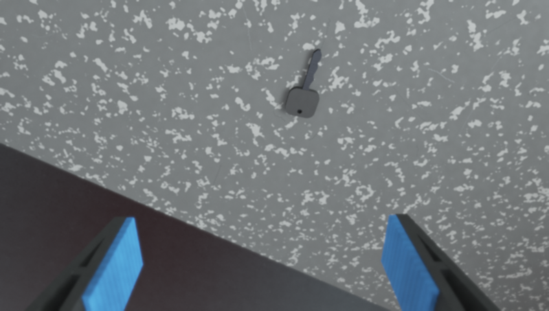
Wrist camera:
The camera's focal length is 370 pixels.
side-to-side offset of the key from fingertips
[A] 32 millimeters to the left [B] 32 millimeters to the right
[B]
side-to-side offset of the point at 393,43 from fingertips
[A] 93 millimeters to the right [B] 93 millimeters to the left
[A]
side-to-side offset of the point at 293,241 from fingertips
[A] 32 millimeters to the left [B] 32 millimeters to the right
[B]
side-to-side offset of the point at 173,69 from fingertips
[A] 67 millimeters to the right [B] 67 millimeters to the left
[B]
